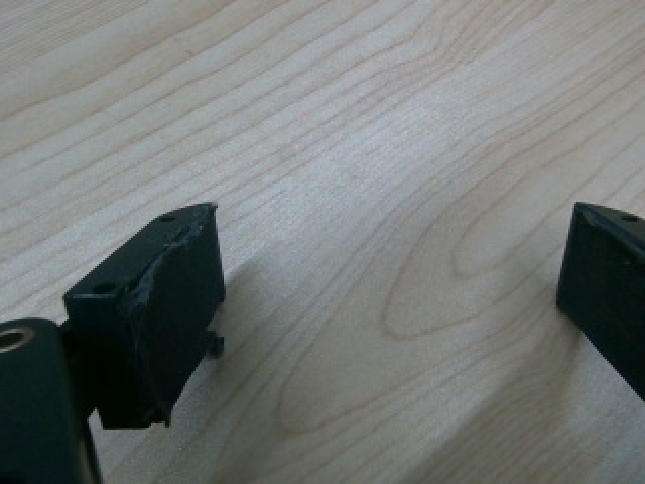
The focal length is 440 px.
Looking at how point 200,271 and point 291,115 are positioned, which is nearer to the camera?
point 200,271

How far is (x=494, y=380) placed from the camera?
0.295 ft

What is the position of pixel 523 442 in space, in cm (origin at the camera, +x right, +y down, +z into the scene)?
(4.0, 4.0, 8.5)

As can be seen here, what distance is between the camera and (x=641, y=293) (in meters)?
0.064

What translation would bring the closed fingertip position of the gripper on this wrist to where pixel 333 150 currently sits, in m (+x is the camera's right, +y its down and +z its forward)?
(-0.017, -0.027, 0.007)

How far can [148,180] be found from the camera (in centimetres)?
11.7

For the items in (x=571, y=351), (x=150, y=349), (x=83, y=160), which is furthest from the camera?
(x=83, y=160)

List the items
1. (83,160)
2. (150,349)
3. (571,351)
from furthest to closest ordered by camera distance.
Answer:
(83,160), (571,351), (150,349)

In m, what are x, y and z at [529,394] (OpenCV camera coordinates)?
(0.043, 0.032, 0.088)

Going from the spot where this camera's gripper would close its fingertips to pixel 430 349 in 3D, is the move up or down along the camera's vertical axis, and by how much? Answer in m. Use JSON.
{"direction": "down", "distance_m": 0.021}

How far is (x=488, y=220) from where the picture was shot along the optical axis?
106 millimetres

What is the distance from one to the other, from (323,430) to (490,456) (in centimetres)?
3.4

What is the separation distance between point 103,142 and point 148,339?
3.11 inches

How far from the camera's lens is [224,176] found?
0.381ft

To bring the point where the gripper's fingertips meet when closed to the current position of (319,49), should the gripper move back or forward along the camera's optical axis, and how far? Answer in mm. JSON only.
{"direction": "forward", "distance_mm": 23}

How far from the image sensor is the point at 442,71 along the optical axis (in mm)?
126

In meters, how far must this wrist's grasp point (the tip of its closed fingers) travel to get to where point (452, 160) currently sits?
0.028

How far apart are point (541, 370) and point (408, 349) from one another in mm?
29

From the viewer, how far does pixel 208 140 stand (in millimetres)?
121

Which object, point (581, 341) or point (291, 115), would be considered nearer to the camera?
point (581, 341)

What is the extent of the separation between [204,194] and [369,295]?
0.163ft

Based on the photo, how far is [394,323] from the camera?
9.7 cm

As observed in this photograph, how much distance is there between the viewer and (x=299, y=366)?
95mm

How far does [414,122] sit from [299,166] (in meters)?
0.034

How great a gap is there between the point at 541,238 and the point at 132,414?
0.093m

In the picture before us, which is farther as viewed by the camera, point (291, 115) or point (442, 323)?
point (291, 115)

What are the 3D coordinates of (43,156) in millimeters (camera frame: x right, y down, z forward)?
(-74, -23, 123)
